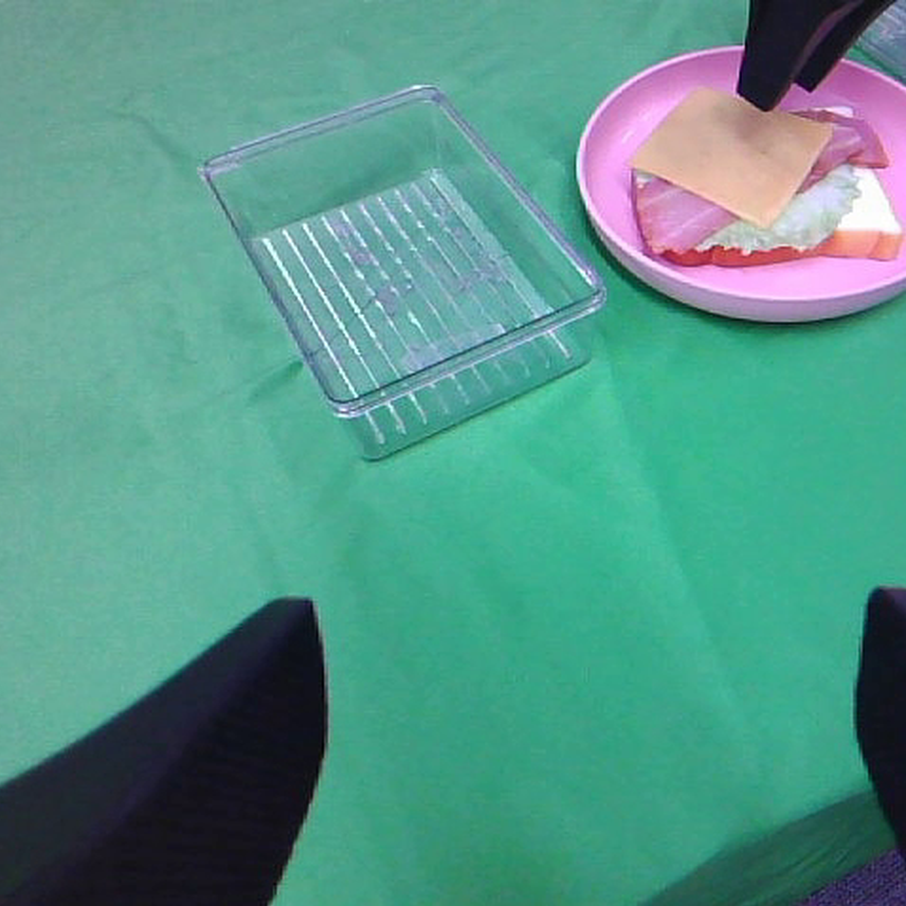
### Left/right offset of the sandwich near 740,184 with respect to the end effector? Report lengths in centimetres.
That's 8.5 cm to the right.

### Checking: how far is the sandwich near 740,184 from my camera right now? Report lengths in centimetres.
49.0 cm from the camera.

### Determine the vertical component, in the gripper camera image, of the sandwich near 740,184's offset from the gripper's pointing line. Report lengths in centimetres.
A correction of 1.0 cm up.

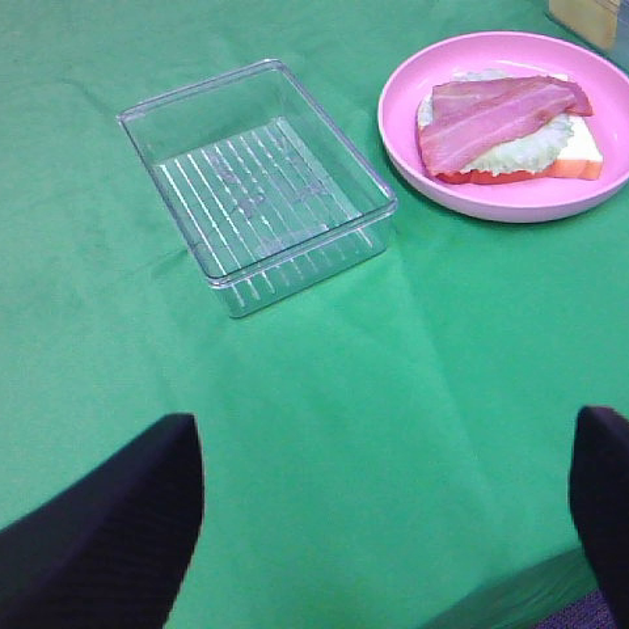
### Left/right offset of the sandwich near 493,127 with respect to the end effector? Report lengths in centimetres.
That's 8.8 cm to the right.

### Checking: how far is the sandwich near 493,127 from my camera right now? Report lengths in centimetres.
49.0 cm from the camera.

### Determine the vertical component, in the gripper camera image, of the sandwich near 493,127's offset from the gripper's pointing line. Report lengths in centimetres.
A correction of 1.0 cm up.

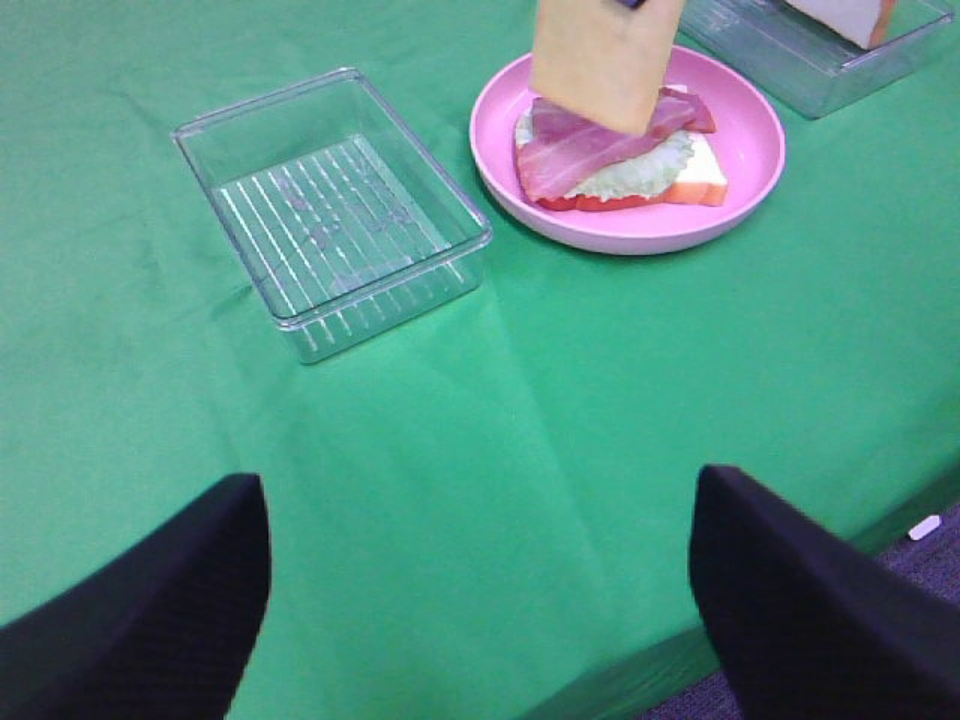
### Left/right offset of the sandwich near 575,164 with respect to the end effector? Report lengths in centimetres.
That's 7.0 cm to the right.

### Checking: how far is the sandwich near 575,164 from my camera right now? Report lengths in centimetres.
48.5 cm from the camera.

